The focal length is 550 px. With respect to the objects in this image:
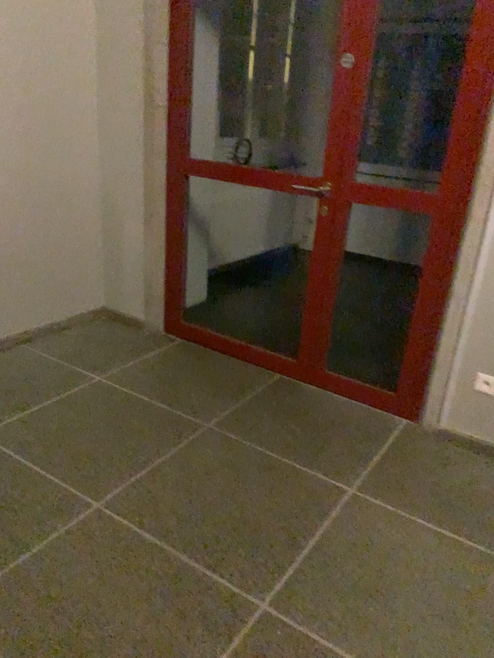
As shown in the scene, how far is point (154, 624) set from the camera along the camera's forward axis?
158cm

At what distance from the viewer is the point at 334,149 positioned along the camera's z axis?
8.30 feet

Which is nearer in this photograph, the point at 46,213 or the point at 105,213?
the point at 46,213

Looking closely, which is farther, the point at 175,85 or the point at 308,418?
the point at 175,85

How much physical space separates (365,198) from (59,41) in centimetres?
188

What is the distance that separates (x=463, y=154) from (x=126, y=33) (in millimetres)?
1941

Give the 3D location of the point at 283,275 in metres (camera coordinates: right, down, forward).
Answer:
(0.33, -0.41, 4.86)

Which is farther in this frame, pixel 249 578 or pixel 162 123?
pixel 162 123

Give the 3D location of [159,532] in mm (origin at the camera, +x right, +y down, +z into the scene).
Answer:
(-301, 732, 1909)

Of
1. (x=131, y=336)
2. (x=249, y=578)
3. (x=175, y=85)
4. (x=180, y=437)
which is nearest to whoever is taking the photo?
(x=249, y=578)

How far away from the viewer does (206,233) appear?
422 cm

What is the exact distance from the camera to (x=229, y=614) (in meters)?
1.63

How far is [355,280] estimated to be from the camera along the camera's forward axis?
4816 mm

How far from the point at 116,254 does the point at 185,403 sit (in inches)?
49.8

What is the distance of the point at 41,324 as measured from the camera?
336cm

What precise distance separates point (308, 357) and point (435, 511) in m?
1.03

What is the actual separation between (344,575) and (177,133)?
2.30 m

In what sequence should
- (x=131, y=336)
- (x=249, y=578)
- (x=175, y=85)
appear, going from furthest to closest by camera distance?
(x=131, y=336)
(x=175, y=85)
(x=249, y=578)

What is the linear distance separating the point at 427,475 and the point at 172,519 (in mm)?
1087

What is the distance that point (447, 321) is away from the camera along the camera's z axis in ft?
7.98

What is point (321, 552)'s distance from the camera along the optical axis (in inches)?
73.7

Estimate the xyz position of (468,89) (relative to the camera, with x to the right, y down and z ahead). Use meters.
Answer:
(0.88, -0.92, 2.18)

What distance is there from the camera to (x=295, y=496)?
7.00ft
